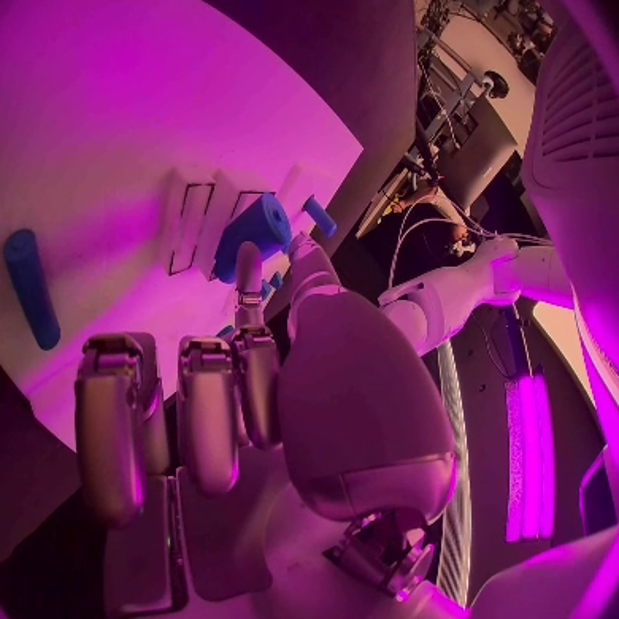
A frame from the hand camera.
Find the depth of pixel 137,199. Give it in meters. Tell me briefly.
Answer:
Pixel 137,199 is at a depth of 0.076 m.
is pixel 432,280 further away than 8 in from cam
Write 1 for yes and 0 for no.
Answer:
1
